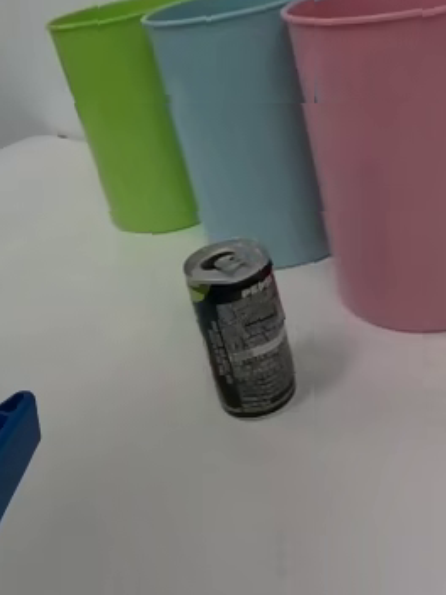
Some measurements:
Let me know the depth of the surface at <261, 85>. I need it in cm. It's roughly 49.9 cm from the lens.
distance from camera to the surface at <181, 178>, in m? About 0.675 m from the camera.
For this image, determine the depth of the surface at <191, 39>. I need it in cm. Approximately 48.9 cm.
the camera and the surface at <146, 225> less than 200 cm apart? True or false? true
